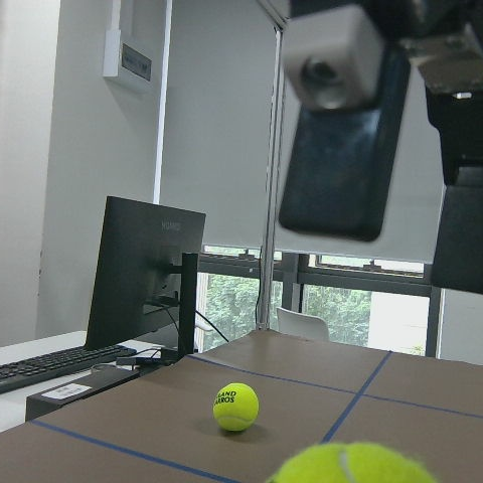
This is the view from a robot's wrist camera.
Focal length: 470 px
1. Any idea how wide the ball near (235,407) is?
[A] 9.7 centimetres [B] 6.5 centimetres
B
